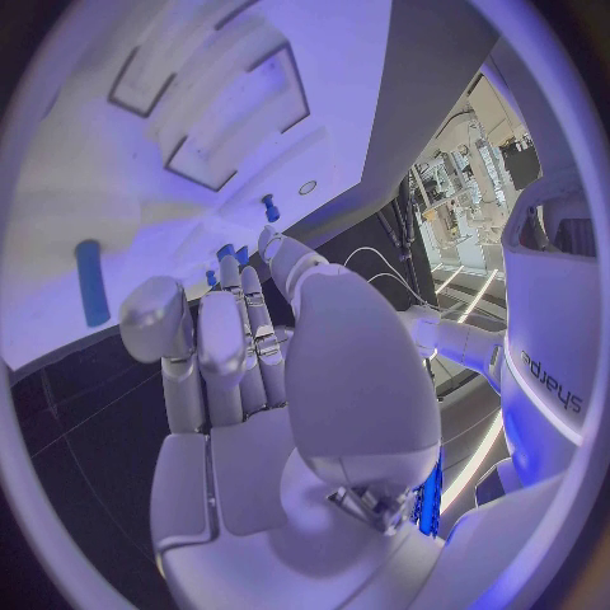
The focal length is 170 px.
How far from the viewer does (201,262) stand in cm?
20.4

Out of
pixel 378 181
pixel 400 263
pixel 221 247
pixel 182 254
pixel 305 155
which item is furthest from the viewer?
pixel 400 263

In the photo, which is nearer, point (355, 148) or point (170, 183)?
point (170, 183)

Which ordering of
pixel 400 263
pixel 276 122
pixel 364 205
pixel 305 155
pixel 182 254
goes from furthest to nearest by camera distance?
pixel 400 263 → pixel 364 205 → pixel 182 254 → pixel 305 155 → pixel 276 122

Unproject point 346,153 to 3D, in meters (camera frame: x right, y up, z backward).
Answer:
(0.052, 0.132, -0.155)

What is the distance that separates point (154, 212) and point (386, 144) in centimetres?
25.5

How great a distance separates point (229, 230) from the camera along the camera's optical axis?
0.582 ft

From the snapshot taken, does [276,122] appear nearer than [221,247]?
Yes

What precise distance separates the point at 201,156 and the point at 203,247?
5.05 inches

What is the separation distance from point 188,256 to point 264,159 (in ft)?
0.418

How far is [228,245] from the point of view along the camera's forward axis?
0.656ft

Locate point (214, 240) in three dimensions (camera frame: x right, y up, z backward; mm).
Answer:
(-96, 58, -177)

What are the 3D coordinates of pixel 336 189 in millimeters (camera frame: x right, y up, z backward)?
(58, 141, -238)

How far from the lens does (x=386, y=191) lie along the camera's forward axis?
0.392 meters

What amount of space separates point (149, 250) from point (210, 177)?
97 millimetres

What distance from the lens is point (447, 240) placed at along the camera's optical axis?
2461 mm

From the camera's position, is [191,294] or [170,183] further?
[191,294]

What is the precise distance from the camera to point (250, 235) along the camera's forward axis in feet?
0.721

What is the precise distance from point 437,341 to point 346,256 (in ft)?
1.384

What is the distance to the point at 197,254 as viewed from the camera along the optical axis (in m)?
0.181

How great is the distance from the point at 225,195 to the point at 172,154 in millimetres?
74

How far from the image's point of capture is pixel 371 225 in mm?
654

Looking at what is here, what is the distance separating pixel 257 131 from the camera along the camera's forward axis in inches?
2.67
